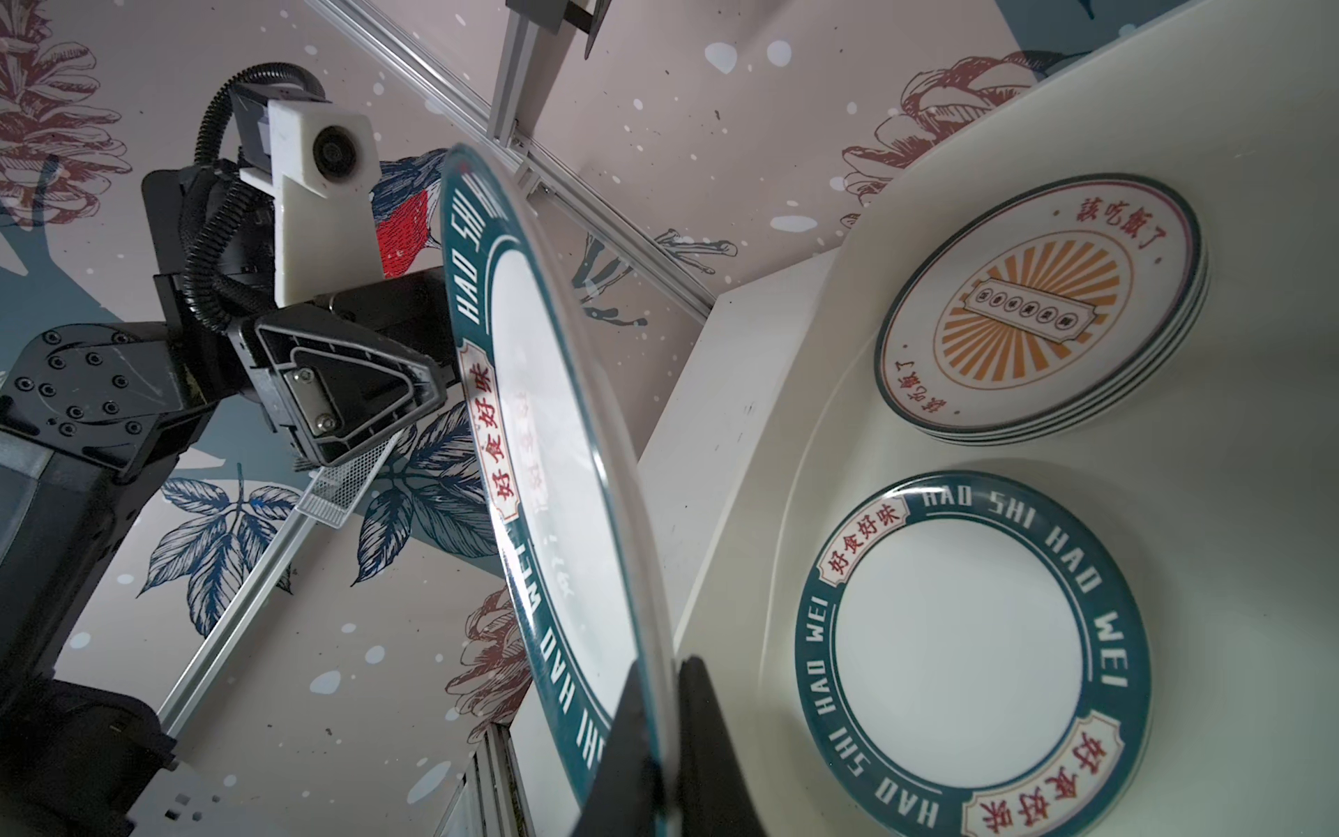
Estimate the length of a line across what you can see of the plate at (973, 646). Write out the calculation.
Physical size: about 17.8 cm
Edge pixels: (794, 654), (1148, 654)
Size in the image = 1148 - 794 = 354 px
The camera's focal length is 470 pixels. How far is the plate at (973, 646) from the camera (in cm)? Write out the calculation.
Distance from the camera = focal length * physical size / size in the image = 470 * 17.8 / 354 = 23.6 cm
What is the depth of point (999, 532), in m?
0.262
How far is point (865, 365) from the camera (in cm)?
39.1
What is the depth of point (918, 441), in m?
0.346
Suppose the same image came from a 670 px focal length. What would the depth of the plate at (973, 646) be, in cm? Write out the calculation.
Distance from the camera = focal length * physical size / size in the image = 670 * 17.8 / 354 = 33.7 cm
